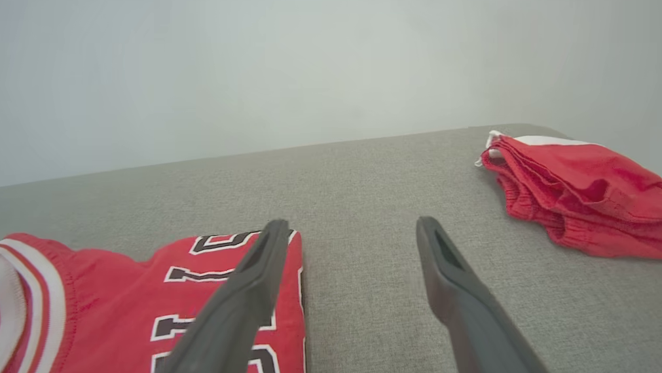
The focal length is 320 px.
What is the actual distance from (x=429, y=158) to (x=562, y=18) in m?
0.434

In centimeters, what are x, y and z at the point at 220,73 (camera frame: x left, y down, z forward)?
(19.1, -19.8, 60.6)

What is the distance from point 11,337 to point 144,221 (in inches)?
6.49

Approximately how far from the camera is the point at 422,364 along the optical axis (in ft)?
0.562

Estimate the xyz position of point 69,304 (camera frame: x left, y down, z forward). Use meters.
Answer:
(0.149, 0.067, 0.188)

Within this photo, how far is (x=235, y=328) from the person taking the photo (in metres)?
0.070

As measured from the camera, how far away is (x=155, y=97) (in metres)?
0.626

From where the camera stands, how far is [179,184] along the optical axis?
397 millimetres

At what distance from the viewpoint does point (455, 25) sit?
564mm

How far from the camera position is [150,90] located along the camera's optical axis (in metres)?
0.620

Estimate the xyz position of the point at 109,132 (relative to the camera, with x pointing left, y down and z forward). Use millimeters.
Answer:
(416, -100, 654)

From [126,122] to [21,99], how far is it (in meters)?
0.181

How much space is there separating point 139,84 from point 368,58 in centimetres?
40.8

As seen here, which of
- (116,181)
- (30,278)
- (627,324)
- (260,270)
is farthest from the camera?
(116,181)

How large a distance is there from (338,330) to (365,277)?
0.145 feet

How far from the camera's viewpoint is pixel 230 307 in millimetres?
74

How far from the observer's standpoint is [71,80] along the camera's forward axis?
2.007 feet

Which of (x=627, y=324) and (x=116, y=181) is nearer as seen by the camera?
(x=627, y=324)

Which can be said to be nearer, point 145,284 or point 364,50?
point 145,284

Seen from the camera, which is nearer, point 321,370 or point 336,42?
point 321,370

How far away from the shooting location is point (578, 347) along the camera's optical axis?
0.537ft

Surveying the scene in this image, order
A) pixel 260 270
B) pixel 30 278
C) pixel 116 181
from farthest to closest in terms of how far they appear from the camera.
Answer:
pixel 116 181, pixel 30 278, pixel 260 270

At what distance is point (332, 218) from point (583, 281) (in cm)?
20.0
